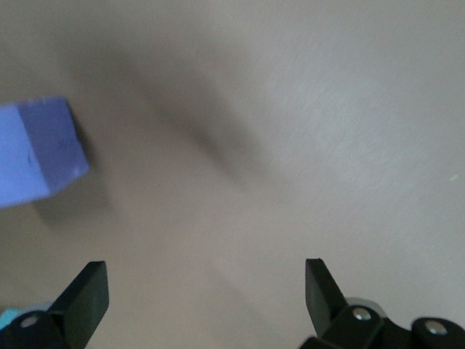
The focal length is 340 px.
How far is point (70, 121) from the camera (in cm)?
25.0
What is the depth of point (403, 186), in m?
0.256
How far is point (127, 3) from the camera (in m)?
0.234
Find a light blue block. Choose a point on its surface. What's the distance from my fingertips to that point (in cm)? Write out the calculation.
Where the fingertips would meet: at (207, 263), depth ≈ 16.4 cm
Light blue block: at (15, 153), depth ≈ 19.9 cm
Ahead = object depth − fingertip depth = 19.9 − 16.4 = 3.5 cm
Right of the fingertips ≈ -11.7 cm
Down from the fingertips ≈ -5.3 cm
Distance = √(ahead² + right² + down²) = √(3.5² + (-11.7)² + (-5.3)²) = 13.3 cm
